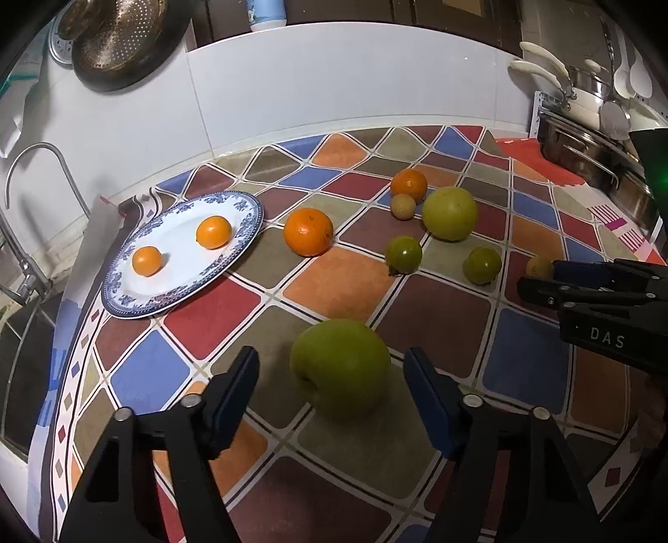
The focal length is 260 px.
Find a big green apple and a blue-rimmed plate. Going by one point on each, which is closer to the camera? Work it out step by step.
Big green apple: at (340, 368), depth ≈ 10.2 cm
Blue-rimmed plate: at (125, 301), depth ≈ 19.5 cm
Depths: 10.2 < 19.5
Closer: big green apple
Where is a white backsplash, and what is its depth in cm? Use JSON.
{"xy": [334, 84], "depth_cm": 32.3}
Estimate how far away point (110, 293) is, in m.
0.204
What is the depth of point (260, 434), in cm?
12.1
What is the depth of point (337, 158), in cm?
37.0
